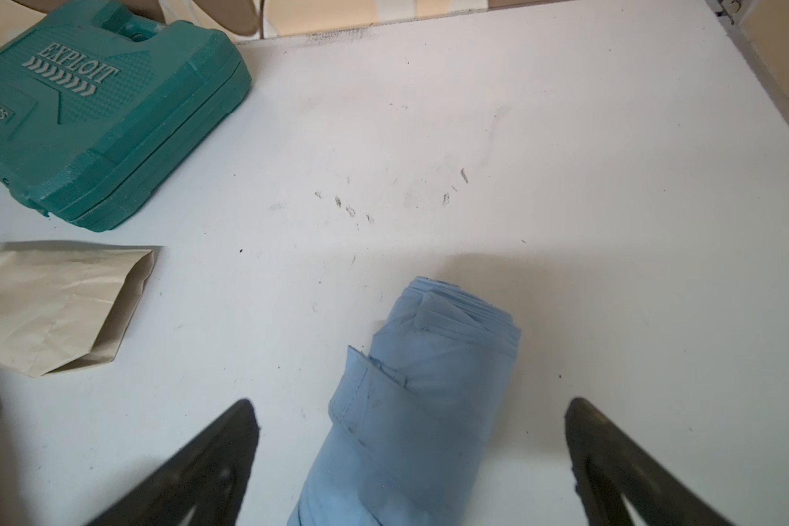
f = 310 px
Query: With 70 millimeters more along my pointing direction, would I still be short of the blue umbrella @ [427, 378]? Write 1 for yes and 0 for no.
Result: 0
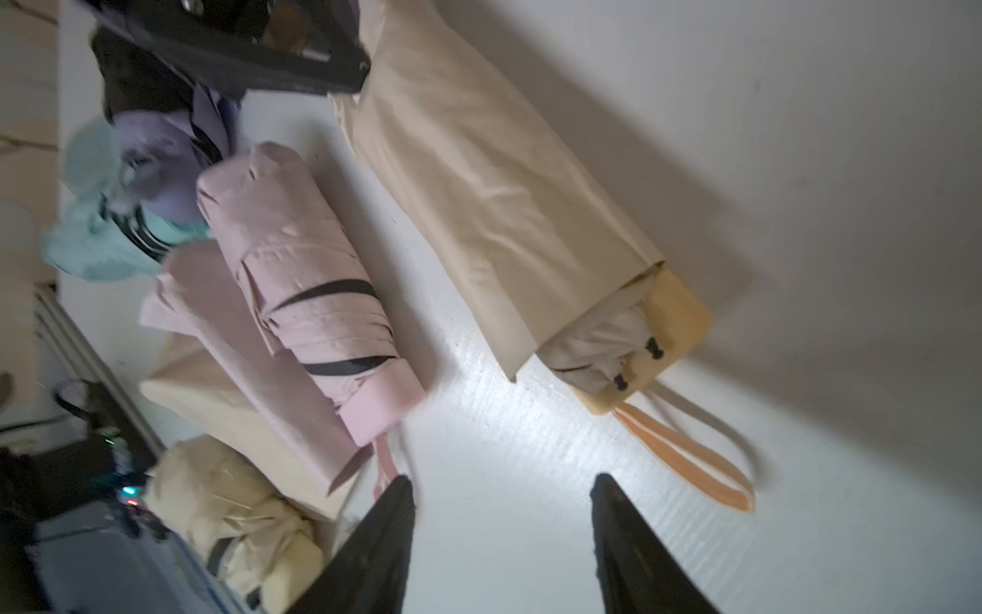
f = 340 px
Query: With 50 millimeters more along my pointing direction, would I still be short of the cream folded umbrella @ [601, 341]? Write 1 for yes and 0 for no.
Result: 0
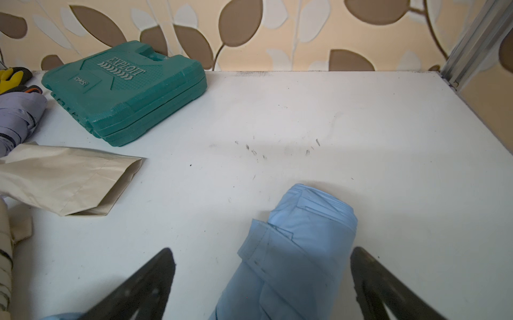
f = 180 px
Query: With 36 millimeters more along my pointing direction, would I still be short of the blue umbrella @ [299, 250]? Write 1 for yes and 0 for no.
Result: 0
